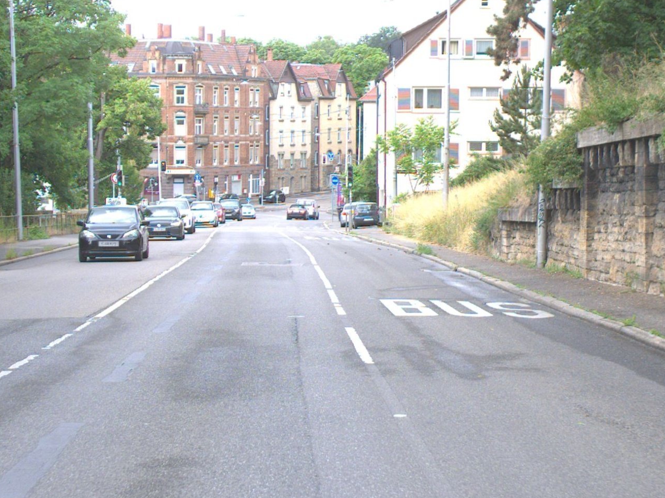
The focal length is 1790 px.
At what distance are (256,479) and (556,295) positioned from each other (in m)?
18.9

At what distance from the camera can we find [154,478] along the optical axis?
9.64 meters

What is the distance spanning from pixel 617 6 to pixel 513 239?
8.85 metres

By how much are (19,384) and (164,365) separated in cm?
205

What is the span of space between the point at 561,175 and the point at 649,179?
6.31 m

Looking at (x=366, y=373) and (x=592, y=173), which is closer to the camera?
(x=366, y=373)

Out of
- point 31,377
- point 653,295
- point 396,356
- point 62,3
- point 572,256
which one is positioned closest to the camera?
point 31,377

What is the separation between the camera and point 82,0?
242 feet

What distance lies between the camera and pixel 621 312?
2331 centimetres

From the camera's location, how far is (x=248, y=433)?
37.8ft

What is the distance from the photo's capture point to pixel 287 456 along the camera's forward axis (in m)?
10.6

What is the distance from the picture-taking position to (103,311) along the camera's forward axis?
78.2ft

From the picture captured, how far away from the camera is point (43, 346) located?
18190 mm

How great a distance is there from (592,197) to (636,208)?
10.4 feet

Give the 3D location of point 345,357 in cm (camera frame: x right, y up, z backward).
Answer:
(13, -104, -1735)

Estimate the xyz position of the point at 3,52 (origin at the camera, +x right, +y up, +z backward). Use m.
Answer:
(-9.57, 5.69, -51.91)

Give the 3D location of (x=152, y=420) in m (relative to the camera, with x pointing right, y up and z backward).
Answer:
(-1.24, -1.17, -12.31)

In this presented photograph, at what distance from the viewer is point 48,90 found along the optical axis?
75.1m

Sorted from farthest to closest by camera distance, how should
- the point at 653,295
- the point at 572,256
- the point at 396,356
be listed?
the point at 572,256 > the point at 653,295 > the point at 396,356

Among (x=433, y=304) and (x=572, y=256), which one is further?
(x=572, y=256)

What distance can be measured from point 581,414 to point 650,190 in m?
16.9

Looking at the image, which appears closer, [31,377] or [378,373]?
[31,377]

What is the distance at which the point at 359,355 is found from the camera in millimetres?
17627
